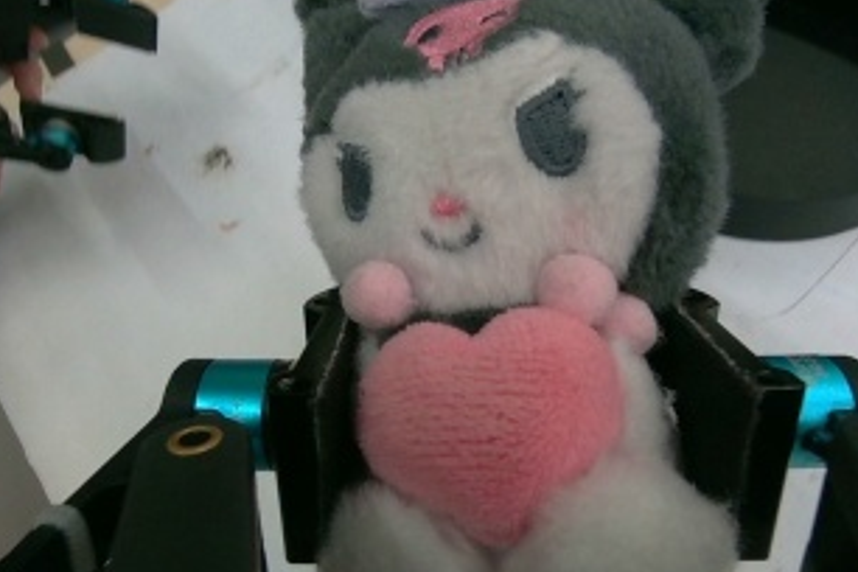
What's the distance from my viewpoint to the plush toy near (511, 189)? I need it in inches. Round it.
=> About 3in
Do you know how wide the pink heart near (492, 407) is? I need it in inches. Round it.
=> About 1in
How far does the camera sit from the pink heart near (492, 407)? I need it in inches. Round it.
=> About 3in
